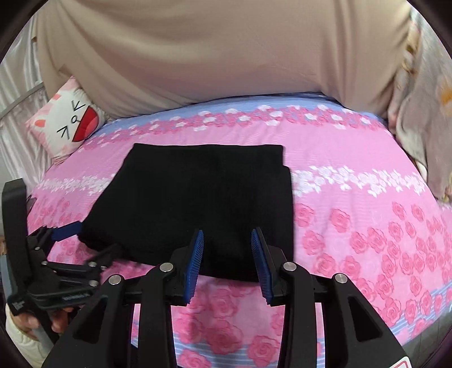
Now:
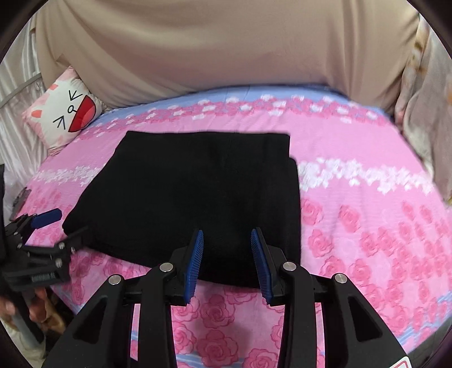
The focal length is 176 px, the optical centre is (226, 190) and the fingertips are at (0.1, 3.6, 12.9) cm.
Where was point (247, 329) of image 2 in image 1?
[250, 319]
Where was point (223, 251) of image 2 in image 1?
[226, 250]
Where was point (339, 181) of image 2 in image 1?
[331, 186]
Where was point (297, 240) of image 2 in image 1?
[291, 240]
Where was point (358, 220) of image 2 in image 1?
[349, 221]
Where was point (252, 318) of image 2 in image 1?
[254, 308]
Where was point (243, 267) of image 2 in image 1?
[244, 264]
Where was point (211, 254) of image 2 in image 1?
[212, 253]
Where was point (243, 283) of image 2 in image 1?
[244, 278]
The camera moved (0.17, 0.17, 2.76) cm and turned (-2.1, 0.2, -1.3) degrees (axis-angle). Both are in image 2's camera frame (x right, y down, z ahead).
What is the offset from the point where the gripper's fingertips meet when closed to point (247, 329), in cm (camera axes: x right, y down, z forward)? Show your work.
Match in image 1: (250, 319)
Lens distortion: too large to triangulate
Estimated depth ≈ 11.8 cm
Right of the camera ≈ 1.8 cm
Down from the camera ≈ 12.3 cm
From the fingertips = (right, down, depth) - fingertips = (1.8, 12.3, 11.8) - (0.1, 3.6, 12.9) = (1.7, 8.7, -1.1) cm
Between the fingers? no
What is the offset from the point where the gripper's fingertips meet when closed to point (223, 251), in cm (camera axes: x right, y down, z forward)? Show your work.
Match in image 1: (226, 250)
Lens distortion: small
Without the rotation = (226, 250) rotated by (2.1, -0.2, 1.3) degrees = (224, 243)
Shift in y = 243 - 251 = -8 px, too small to triangulate
Estimated depth ≈ 15.2 cm
Right of the camera ≈ -0.3 cm
Down from the camera ≈ 5.5 cm
From the fingertips = (right, down, depth) - fingertips = (-0.3, 5.5, 15.2) - (0.1, 3.6, 12.9) = (-0.4, 1.9, 2.3) cm
Between the fingers? no
